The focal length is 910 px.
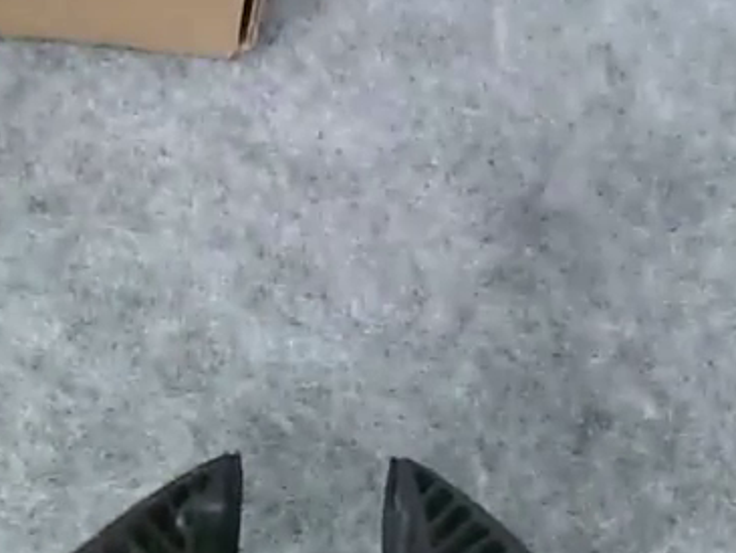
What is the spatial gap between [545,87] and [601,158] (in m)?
0.017

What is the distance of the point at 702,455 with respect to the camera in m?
0.163

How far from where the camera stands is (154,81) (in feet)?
0.537

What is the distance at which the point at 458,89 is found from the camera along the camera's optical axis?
17.4cm

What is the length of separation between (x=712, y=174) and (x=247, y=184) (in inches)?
3.51

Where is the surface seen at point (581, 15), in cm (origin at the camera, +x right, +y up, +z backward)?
(4.2, 5.1, -18.4)

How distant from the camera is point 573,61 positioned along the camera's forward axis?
0.180m

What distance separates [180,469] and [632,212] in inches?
3.74

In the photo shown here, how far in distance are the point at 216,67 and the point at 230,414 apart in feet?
0.207

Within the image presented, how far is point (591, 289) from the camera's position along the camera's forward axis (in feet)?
0.548

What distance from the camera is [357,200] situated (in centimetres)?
16.4

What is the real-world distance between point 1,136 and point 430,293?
78 mm

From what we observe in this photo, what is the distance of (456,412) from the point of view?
0.510 feet

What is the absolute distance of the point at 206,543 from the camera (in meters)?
0.111

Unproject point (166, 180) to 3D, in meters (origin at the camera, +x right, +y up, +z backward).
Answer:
(-0.035, 0.017, -0.159)

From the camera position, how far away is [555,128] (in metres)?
0.175

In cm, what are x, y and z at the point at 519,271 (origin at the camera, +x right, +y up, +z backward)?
(2.7, 0.1, -16.5)

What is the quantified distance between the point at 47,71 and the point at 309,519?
90 mm
